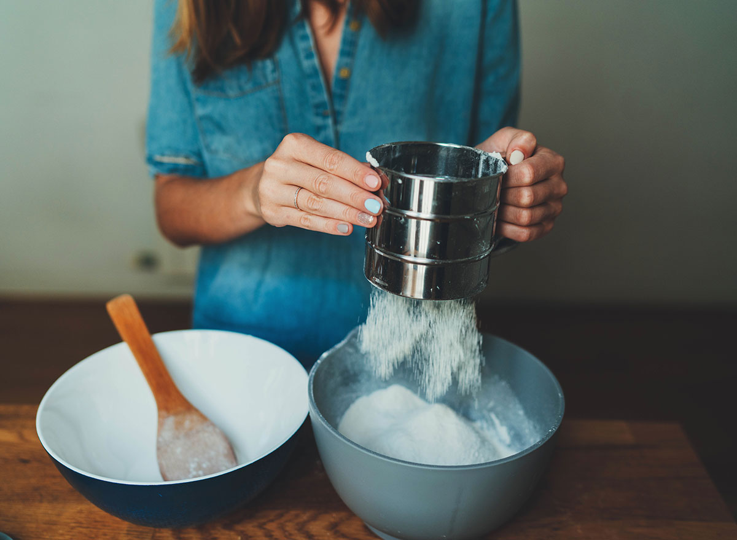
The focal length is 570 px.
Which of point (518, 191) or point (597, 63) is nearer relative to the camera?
point (518, 191)

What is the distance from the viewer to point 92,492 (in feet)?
1.99

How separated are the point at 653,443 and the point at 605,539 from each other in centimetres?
23

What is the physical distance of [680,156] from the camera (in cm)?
245

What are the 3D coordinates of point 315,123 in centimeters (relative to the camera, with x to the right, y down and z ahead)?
(-10, -28, 107)

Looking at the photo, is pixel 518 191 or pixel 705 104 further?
pixel 705 104

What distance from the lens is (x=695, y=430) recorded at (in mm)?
1927

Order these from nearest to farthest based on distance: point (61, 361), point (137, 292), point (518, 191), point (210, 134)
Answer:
point (518, 191)
point (210, 134)
point (61, 361)
point (137, 292)

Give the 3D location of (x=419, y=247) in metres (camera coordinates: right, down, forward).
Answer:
(0.05, -0.02, 0.55)

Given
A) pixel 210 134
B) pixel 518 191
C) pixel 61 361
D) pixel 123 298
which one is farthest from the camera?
pixel 61 361

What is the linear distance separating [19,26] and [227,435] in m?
2.07

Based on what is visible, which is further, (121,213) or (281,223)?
(121,213)

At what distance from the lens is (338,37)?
108 centimetres

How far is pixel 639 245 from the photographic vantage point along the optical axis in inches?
102

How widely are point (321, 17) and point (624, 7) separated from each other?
1.65 meters

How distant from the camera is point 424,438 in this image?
2.35 feet

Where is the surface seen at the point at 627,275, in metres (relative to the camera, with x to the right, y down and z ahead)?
(1.21, 0.03, 2.65)

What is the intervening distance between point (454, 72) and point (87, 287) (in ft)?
7.07

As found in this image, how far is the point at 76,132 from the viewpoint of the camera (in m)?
2.31

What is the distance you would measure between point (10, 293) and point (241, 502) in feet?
8.13

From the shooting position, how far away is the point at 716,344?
242 centimetres

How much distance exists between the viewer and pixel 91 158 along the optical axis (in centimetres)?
235

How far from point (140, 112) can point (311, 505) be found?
2.00 meters
